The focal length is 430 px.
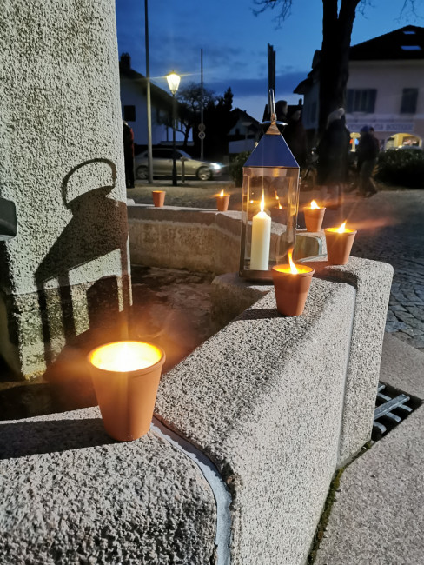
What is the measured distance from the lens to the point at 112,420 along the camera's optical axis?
917mm

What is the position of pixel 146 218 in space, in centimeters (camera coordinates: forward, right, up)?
(489, -74, 72)

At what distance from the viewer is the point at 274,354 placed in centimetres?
131

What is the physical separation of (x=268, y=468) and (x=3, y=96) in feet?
6.52

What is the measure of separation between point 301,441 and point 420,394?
66.8 inches

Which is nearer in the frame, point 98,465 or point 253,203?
point 98,465

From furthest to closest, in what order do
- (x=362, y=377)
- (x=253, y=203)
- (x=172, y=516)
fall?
1. (x=253, y=203)
2. (x=362, y=377)
3. (x=172, y=516)

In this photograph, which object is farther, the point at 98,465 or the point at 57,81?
the point at 57,81

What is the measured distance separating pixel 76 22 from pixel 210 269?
9.22ft

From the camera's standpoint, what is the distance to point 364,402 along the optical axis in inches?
80.8

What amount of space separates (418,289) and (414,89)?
102ft

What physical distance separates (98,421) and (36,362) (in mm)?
1568

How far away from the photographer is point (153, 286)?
4.19 metres

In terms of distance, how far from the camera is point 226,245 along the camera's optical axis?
4.20 metres

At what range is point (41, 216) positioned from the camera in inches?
89.2

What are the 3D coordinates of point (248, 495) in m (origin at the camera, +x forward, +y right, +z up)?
(0.90, 0.08, -0.44)

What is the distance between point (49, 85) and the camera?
215 centimetres

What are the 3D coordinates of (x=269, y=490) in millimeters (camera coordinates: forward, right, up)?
(1042, 140, -503)

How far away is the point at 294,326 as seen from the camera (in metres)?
1.50

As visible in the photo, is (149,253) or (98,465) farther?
(149,253)

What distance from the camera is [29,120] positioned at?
2121 mm

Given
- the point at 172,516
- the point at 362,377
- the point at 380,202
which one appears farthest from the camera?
the point at 380,202

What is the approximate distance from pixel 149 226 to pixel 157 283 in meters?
0.88
